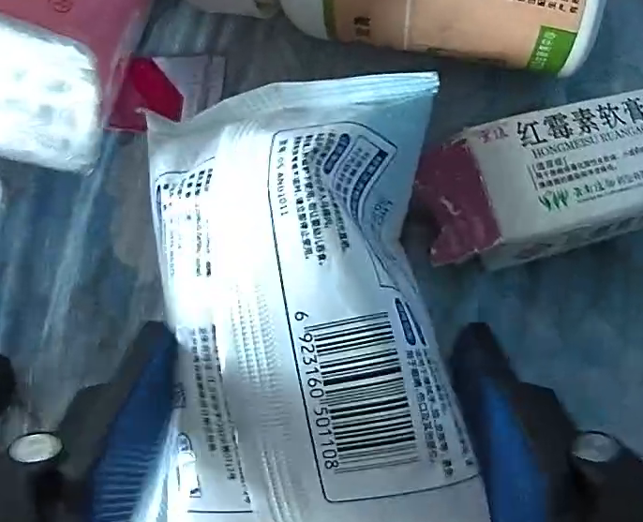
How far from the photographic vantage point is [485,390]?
9.6 centimetres

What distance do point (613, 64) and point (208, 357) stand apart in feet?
0.42

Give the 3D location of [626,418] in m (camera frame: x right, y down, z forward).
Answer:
(0.070, 0.038, 0.117)

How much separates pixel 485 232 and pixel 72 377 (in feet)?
0.34

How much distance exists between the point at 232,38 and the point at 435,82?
6.4cm

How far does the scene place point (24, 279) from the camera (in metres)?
0.14

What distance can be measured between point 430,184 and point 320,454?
0.195 ft

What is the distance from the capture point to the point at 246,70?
148 mm

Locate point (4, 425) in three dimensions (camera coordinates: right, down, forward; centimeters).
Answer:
(-8.1, 4.5, 13.0)

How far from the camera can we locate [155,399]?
0.323 feet

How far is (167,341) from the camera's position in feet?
0.35

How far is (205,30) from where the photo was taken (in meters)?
0.15

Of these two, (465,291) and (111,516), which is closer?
(111,516)

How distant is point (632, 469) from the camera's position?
0.07 m

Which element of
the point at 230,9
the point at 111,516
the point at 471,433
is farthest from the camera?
the point at 230,9

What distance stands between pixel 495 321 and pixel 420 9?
7.1cm

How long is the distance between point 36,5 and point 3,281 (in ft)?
0.26

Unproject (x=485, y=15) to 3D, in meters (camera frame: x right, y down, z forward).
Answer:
(0.035, -0.051, 0.111)

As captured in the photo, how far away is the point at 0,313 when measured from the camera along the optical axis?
0.14 m

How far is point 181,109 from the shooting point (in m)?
0.15

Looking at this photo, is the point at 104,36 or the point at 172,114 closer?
the point at 104,36

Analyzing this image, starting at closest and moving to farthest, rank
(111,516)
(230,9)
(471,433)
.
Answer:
(111,516) < (471,433) < (230,9)
